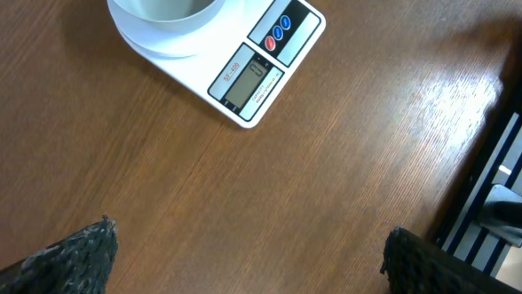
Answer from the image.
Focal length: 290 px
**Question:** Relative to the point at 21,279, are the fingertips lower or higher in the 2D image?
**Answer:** higher

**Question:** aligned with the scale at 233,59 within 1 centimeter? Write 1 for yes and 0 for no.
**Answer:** 0

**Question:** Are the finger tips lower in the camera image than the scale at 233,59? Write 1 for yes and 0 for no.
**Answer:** 1

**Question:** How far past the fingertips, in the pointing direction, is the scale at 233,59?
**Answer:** 0.24 meters

